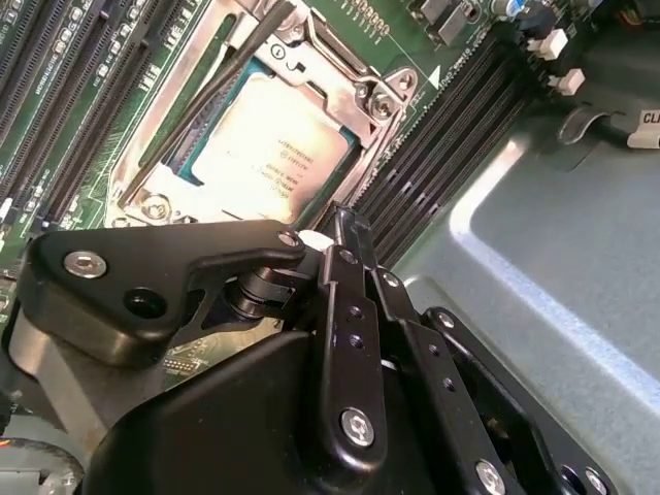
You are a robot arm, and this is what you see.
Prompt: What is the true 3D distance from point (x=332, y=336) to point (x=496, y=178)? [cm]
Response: approximately 13.7 centimeters

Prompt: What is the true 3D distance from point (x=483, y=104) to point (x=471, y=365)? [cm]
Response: approximately 10.7 centimeters

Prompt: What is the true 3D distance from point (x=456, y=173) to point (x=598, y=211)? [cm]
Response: approximately 5.6 centimeters

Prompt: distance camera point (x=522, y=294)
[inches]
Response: approximately 6.1 inches

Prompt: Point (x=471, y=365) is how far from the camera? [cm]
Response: approximately 10.3 centimeters

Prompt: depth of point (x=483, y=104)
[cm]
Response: approximately 16.1 centimeters

